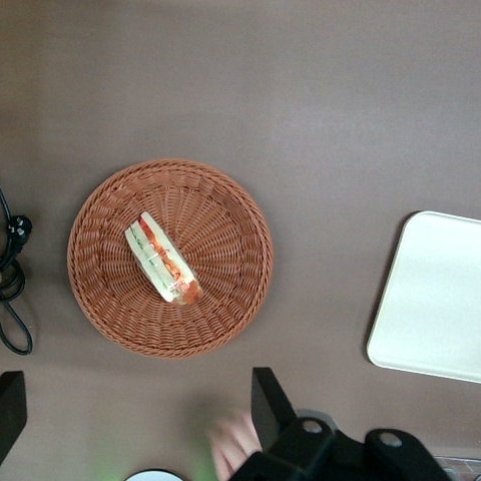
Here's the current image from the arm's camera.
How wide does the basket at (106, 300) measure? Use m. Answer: 0.29 metres
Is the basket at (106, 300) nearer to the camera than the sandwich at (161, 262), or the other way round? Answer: the sandwich
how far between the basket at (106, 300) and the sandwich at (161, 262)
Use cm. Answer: 14 centimetres
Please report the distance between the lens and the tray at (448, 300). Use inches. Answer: 25 inches
